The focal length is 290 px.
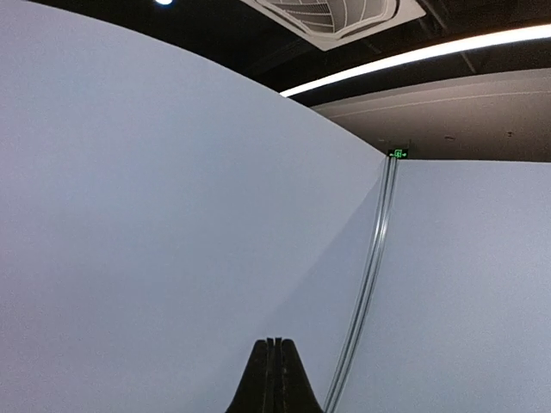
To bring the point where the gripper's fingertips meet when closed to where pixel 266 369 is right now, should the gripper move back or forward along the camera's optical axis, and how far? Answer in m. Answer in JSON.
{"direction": "back", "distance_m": 0.020}

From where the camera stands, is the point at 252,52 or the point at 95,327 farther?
the point at 252,52

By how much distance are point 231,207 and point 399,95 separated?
233.4cm

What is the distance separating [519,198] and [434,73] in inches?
81.36

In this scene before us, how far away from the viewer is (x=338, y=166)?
700 mm

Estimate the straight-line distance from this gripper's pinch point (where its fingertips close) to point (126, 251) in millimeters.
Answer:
425

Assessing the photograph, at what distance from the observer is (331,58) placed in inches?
104.80

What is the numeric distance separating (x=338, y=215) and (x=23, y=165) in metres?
0.668

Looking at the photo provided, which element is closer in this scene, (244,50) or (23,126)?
(23,126)

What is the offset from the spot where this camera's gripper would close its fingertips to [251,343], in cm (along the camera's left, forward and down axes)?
(4.6, 50.3, 26.0)

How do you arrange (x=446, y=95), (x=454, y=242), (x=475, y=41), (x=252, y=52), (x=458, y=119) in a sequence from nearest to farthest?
(x=454, y=242) → (x=475, y=41) → (x=446, y=95) → (x=458, y=119) → (x=252, y=52)

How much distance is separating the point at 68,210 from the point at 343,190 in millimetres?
601

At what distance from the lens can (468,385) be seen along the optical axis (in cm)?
49.5

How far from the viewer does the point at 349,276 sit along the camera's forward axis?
0.766 m

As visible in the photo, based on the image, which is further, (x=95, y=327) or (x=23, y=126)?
(x=95, y=327)

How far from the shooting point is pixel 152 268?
468 millimetres

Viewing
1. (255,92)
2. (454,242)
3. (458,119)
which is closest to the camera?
(255,92)

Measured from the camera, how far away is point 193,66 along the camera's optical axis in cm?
46.8

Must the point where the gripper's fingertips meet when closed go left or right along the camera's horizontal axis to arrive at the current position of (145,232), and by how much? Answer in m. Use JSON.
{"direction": "left", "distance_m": 0.212}

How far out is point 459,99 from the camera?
2.007 m

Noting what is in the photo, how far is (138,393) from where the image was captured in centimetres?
45.5

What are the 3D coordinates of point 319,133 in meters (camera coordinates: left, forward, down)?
(-0.108, 0.653, -0.157)

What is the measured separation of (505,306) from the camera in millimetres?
489

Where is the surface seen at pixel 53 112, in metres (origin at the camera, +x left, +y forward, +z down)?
(0.338, 0.351, -0.140)

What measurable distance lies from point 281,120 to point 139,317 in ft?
1.542

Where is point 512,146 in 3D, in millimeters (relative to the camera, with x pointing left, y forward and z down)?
(-2510, 2323, -586)

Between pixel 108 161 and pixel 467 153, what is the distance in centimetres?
362.1
